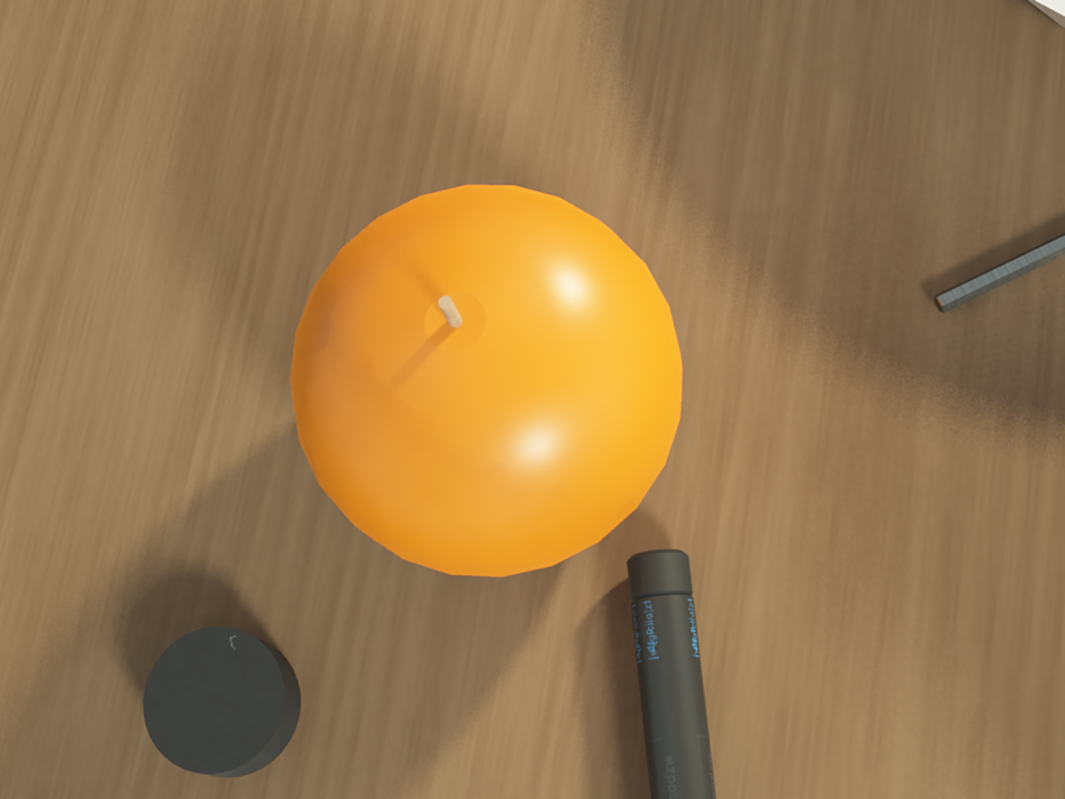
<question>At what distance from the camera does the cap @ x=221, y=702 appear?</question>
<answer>13.5 inches</answer>
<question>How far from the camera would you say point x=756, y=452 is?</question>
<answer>14.0 inches</answer>
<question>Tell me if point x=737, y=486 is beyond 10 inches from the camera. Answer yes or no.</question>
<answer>yes</answer>
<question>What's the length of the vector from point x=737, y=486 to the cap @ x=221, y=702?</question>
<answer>4.8 inches</answer>
